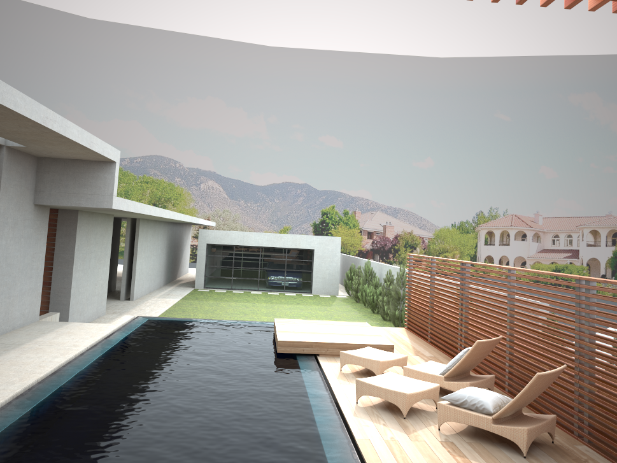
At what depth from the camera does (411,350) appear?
1076cm

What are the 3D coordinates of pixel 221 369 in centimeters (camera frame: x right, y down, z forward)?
(-128, 203, 849)

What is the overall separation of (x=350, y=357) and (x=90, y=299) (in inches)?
361

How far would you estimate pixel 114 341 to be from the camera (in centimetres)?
1006

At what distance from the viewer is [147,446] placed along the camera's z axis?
5408 mm

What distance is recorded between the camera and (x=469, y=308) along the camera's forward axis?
376 inches

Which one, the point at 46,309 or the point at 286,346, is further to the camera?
the point at 46,309

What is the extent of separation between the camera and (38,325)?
11.1 m

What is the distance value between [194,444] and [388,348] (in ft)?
16.4

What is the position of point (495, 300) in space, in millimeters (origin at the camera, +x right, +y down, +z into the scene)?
(2773, 1015, 8493)

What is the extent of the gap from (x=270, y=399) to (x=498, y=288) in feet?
12.3

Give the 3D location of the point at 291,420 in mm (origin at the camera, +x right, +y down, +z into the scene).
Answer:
(-190, 2071, 6385)

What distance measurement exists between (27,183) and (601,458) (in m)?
9.95

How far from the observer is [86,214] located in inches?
560

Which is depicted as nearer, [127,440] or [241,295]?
[127,440]

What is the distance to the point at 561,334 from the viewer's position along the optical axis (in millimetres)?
6597

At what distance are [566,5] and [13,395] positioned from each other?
687 cm

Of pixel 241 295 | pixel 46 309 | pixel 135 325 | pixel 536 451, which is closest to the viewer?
pixel 536 451

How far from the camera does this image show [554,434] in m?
6.42

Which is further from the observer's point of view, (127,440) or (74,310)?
(74,310)

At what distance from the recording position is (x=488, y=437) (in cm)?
618

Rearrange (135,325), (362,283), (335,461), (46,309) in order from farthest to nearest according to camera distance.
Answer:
(362,283) > (46,309) > (135,325) > (335,461)

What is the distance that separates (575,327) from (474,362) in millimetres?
1672
